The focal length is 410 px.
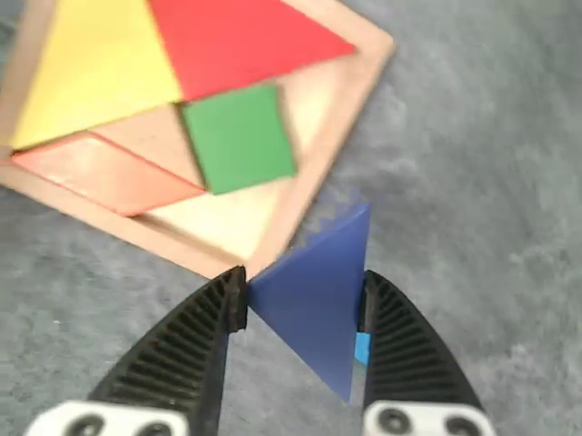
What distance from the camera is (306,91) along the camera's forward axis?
16.8 cm

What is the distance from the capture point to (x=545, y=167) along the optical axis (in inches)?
7.25

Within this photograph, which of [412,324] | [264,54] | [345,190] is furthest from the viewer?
[345,190]

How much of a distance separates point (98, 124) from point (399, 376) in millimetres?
141

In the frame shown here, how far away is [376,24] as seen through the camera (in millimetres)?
165

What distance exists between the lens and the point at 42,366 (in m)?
0.198

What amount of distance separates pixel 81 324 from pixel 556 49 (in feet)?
0.790

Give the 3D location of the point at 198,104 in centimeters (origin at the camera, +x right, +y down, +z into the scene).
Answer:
(-3.4, -4.2, 16.1)

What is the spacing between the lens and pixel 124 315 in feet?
0.632

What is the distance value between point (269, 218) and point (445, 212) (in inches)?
3.12

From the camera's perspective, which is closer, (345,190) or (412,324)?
(412,324)

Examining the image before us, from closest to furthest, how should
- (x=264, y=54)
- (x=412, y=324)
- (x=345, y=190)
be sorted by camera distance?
1. (x=412, y=324)
2. (x=264, y=54)
3. (x=345, y=190)

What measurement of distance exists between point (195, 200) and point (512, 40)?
147 millimetres

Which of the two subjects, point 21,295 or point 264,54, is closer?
point 264,54

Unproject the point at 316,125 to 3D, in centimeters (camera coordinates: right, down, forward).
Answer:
(1.3, -3.6, 17.2)

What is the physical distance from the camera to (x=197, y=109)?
162 millimetres

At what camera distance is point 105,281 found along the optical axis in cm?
18.8

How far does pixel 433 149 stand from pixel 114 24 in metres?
0.137

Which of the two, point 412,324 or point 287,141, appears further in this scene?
point 287,141

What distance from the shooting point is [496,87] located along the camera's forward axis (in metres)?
0.174

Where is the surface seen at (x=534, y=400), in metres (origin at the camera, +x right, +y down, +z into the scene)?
(0.130, 0.098, 0.217)

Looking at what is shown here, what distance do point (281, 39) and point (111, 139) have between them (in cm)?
7.8

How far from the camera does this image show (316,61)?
6.32 inches
